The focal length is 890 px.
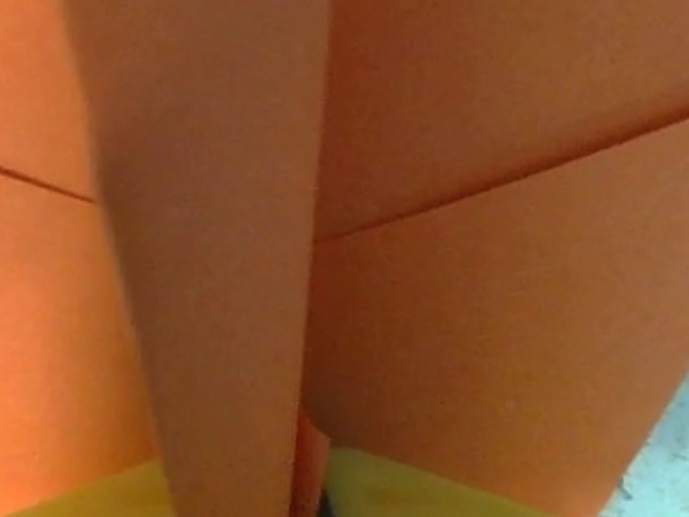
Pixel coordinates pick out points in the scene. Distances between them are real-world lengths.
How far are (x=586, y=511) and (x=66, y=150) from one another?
0.064 meters

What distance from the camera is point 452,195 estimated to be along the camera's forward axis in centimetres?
7.7

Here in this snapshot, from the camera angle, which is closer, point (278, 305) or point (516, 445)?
point (278, 305)

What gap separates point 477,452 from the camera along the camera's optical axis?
8.9cm

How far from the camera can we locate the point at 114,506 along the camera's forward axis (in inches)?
2.97

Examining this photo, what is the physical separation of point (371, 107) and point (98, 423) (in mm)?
40

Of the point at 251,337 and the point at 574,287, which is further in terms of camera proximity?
the point at 574,287

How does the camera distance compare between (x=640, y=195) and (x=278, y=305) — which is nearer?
(x=278, y=305)

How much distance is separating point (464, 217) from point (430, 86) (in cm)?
1.2

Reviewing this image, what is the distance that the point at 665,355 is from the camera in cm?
8.8

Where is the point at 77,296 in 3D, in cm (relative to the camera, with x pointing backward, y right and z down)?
(-7.8, -2.4, 0.3)

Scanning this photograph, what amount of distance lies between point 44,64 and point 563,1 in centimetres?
4.3

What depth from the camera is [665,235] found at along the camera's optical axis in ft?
0.265

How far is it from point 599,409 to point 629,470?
12mm

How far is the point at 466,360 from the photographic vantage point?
0.084 metres

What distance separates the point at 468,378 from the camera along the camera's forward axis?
0.085 meters

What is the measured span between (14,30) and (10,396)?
0.036 meters

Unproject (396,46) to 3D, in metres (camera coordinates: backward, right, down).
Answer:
(-0.072, 0.004, -0.017)

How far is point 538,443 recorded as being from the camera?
3.54 inches

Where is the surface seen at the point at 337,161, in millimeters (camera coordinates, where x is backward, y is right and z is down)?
(-75, -1, -8)

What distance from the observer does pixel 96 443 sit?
0.283 ft
